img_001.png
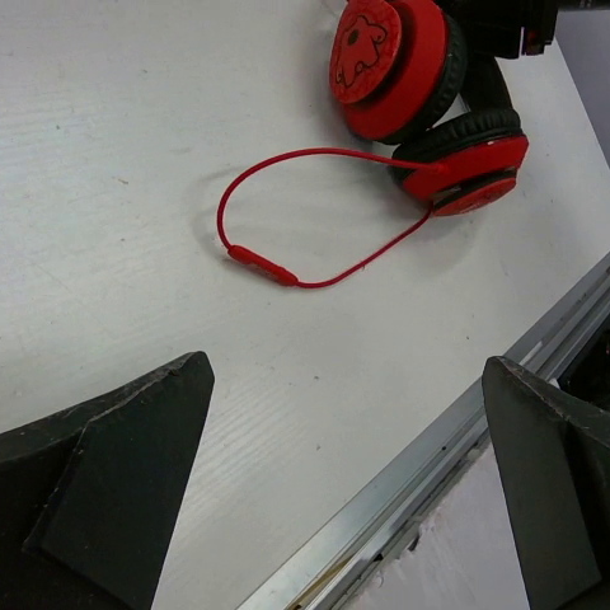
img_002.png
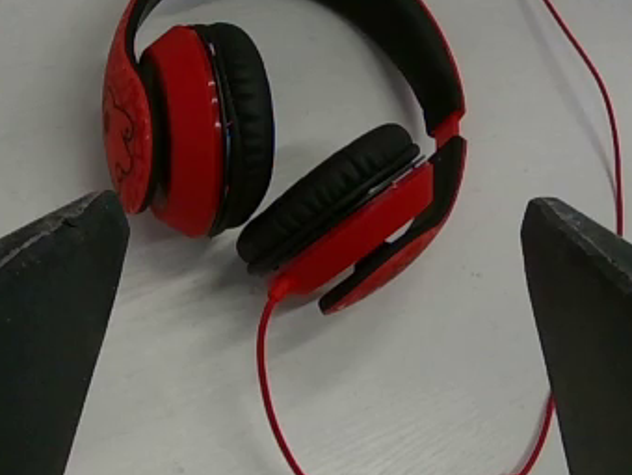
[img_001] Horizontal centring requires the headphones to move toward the left.
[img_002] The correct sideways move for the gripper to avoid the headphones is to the right.
